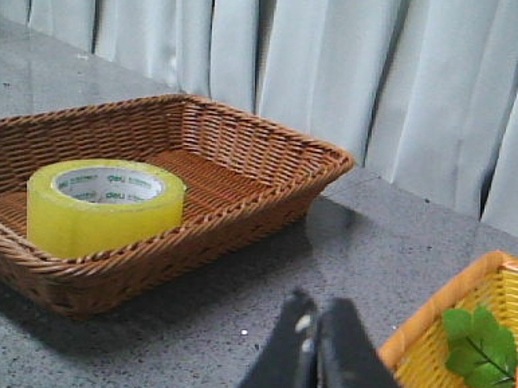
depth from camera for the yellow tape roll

43.8cm.

